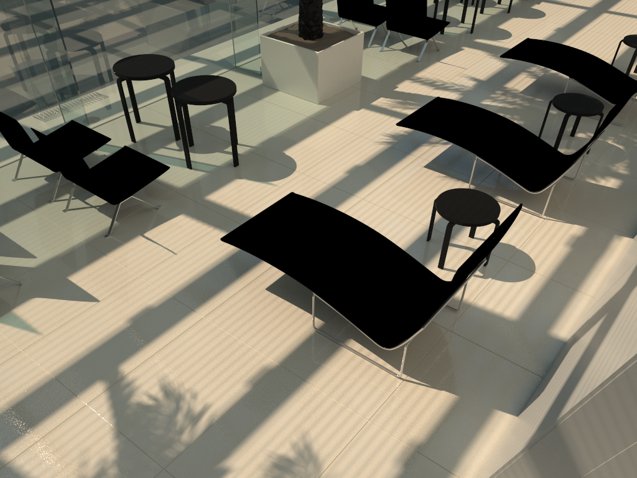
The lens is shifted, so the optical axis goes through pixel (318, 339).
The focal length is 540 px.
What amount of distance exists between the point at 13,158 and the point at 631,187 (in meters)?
6.86

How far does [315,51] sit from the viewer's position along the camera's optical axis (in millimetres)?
6793

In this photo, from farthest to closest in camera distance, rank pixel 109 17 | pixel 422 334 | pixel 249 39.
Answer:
1. pixel 249 39
2. pixel 109 17
3. pixel 422 334

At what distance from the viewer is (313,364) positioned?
4.12 m

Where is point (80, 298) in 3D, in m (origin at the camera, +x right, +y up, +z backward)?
(-2.02, 0.35, -4.60)

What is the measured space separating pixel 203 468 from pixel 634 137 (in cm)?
654

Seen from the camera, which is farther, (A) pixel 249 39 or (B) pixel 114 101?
(A) pixel 249 39

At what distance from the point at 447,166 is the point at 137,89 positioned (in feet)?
13.3

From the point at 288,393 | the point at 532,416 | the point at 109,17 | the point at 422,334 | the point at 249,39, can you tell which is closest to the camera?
the point at 532,416

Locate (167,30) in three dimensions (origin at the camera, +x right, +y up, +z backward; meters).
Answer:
(-1.92, 3.93, -6.89)

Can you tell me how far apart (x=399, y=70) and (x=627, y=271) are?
551cm

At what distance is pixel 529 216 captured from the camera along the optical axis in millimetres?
5505

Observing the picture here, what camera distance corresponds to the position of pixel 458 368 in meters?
4.11

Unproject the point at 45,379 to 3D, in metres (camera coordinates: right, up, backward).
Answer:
(-2.01, -0.29, -3.99)

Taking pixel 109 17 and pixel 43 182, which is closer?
pixel 43 182

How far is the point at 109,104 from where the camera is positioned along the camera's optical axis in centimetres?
672

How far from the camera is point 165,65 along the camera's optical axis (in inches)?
241

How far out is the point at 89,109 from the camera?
21.5 ft

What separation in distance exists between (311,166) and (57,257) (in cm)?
285

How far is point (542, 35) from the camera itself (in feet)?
30.1

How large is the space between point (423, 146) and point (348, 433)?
4.18 m

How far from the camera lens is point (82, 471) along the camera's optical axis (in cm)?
348

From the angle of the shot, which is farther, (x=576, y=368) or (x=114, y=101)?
(x=114, y=101)
